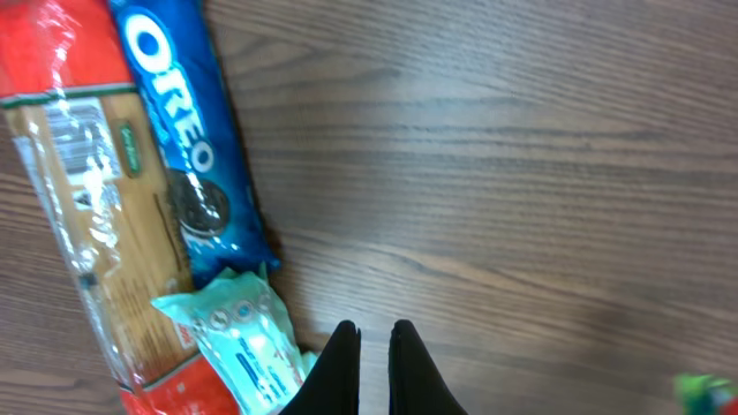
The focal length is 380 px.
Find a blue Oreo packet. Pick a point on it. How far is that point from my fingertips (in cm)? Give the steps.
Where the fingertips would meet: at (367, 341), depth ~ 9.5 cm
Blue Oreo packet: at (165, 38), depth ~ 19.5 cm
Forward = object depth - fingertip depth = 19.5 - 9.5 = 10.0 cm
Right of the fingertips ~ -10.7 cm
Down from the fingertips ~ -12.3 cm
Straight-line distance = sqrt(forward**2 + right**2 + down**2) = sqrt(10.0**2 + (-10.7)**2 + (-12.3)**2) = 19.1 cm
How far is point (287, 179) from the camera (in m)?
0.258
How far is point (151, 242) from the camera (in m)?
0.231
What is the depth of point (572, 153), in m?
0.257
